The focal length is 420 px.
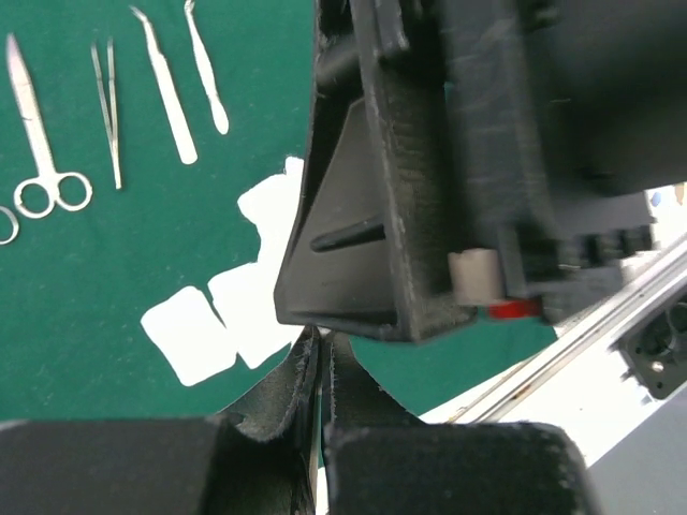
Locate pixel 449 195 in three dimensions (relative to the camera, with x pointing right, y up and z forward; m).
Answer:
(0.020, 0.013, 0.084)

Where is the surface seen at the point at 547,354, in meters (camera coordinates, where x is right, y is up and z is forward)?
(0.180, -0.085, 0.379)

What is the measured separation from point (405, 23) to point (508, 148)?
30 mm

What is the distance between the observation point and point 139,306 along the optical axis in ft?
1.048

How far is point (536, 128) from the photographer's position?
0.063m

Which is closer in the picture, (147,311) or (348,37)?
(348,37)

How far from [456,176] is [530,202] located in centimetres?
2.4

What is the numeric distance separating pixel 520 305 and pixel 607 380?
38.9 cm

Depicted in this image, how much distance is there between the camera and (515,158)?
6.3 centimetres

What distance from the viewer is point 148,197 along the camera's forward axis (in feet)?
1.053

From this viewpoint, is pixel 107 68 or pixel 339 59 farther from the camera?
pixel 107 68

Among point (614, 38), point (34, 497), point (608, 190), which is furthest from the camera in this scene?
point (608, 190)

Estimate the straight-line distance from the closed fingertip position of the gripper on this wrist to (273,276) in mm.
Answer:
195

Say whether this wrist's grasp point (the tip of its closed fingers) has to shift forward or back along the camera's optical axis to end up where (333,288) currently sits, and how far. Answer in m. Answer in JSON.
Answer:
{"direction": "back", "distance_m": 0.030}

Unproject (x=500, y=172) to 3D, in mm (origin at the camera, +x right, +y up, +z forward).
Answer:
(23, 14, 65)

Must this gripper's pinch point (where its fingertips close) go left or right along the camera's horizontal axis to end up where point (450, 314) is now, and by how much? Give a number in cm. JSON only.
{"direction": "right", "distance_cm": 2.7}

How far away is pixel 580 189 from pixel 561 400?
37.0 centimetres

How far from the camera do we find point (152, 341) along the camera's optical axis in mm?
321

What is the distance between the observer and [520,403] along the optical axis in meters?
0.374

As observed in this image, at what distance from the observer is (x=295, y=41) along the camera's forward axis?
339 mm

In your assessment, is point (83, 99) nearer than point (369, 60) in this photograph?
No

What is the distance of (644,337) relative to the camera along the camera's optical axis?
38.3 cm

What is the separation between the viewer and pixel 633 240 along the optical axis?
93mm

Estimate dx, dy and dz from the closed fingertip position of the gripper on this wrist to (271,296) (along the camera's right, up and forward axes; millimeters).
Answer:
(-55, -4, 186)

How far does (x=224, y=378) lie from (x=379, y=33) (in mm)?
305

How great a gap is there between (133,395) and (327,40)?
31.7 centimetres

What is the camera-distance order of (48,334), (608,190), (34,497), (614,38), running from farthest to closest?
(48,334) → (608,190) → (614,38) → (34,497)
